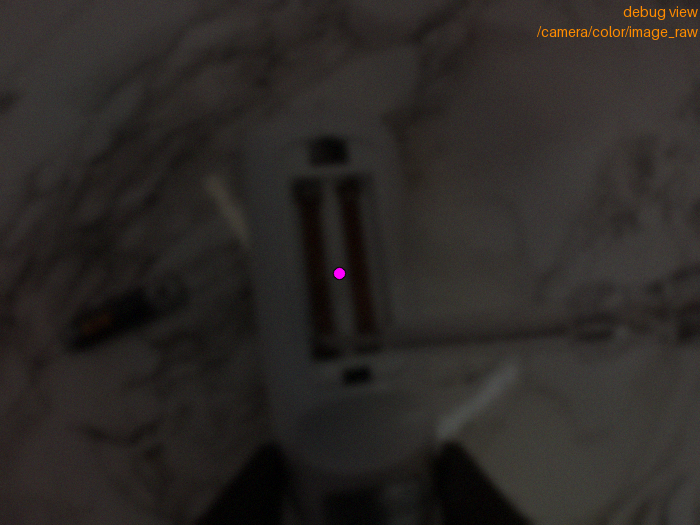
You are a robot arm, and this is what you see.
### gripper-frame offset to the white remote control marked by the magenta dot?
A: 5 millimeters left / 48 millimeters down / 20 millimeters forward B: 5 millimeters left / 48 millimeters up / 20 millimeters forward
B

